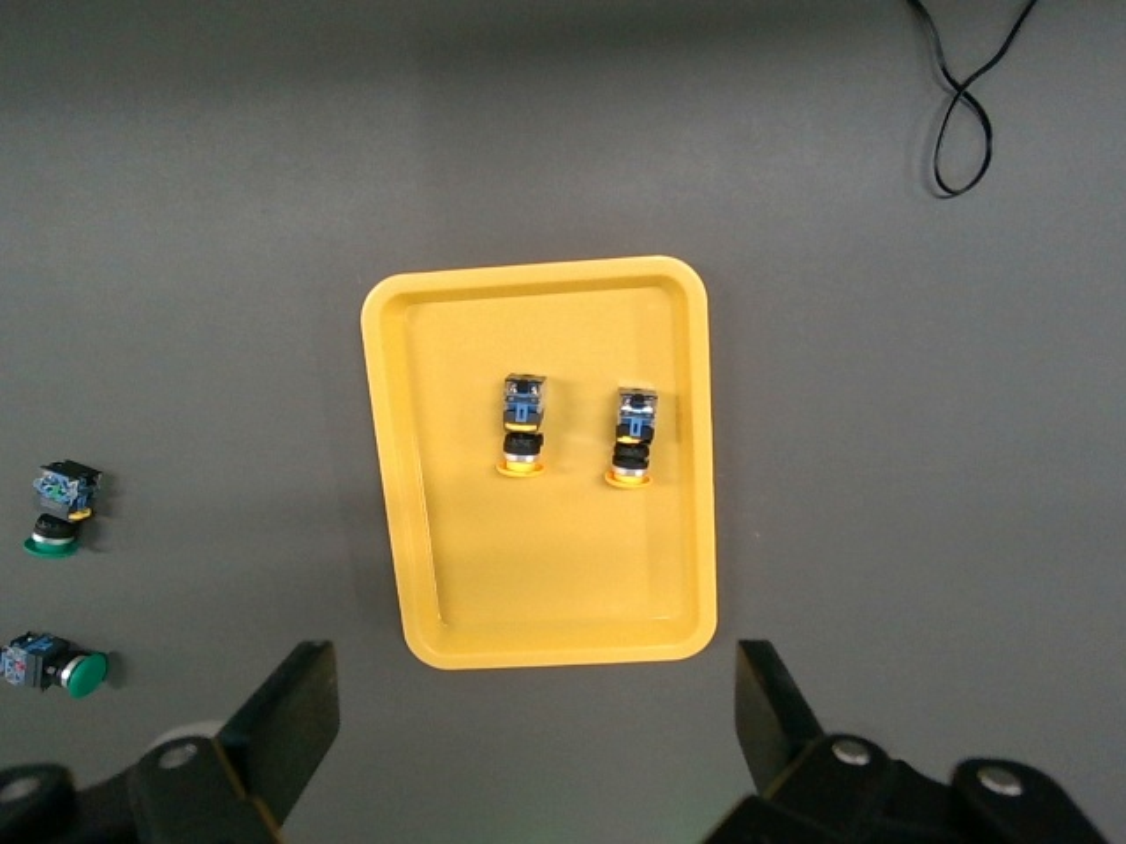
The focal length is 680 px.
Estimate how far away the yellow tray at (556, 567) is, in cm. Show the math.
Actual size ≈ 33.0 cm
Edge pixels: (530, 266), (557, 663)
Apparent size = √((557 − 530)² + (663 − 266)²) = 398 px
Depth = focal length × actual size ÷ apparent size = 680 × 33.0 ÷ 398 = 56.4 cm
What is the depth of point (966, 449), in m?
0.554
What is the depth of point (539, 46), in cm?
50.6
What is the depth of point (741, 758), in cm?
62.5
